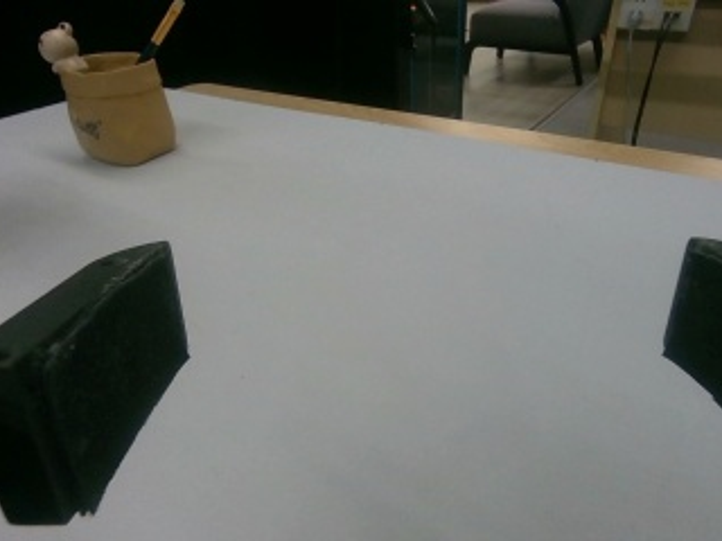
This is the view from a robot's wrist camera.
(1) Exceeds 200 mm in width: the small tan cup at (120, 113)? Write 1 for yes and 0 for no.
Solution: 0
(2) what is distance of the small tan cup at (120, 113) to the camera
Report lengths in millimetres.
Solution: About 391 mm.
